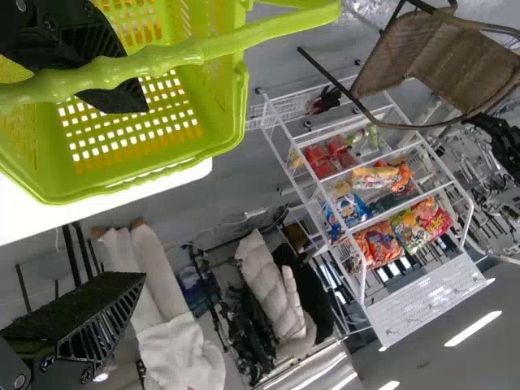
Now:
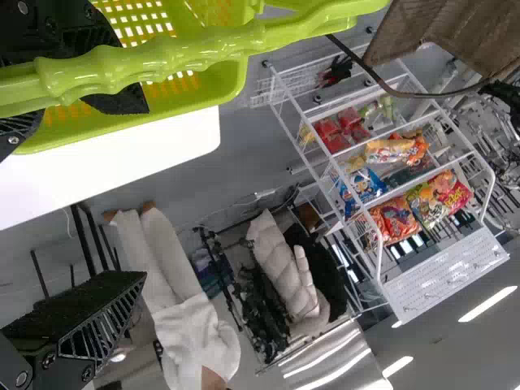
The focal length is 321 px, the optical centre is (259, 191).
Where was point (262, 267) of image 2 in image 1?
[249, 287]
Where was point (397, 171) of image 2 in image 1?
[383, 196]
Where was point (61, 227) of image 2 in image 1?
[49, 241]
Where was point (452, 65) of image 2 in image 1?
[436, 96]
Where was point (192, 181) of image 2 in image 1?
[183, 199]
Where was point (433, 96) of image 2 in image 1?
[416, 127]
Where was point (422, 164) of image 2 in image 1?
[406, 190]
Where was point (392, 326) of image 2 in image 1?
[380, 349]
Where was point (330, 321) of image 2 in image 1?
[316, 343]
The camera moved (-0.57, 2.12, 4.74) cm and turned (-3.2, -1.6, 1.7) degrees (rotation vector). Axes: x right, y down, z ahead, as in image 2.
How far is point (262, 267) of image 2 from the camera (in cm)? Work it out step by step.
In image 1: (249, 287)
Lens distortion: small
Corrected for the turn = (249, 287) rotated by (3.2, 1.6, -1.7) degrees = (261, 268)
Shift in x = 261 - 262 = -1 px, too small to triangulate
Estimated depth ≈ 329.7 cm
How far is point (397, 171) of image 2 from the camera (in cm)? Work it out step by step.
In image 1: (383, 196)
Lens distortion: small
Corrected for the turn = (383, 196) rotated by (3.2, 1.6, -1.7) degrees = (393, 174)
Shift in x = 393 - 397 = -4 px, too small to triangulate
Estimated depth ≈ 194.2 cm
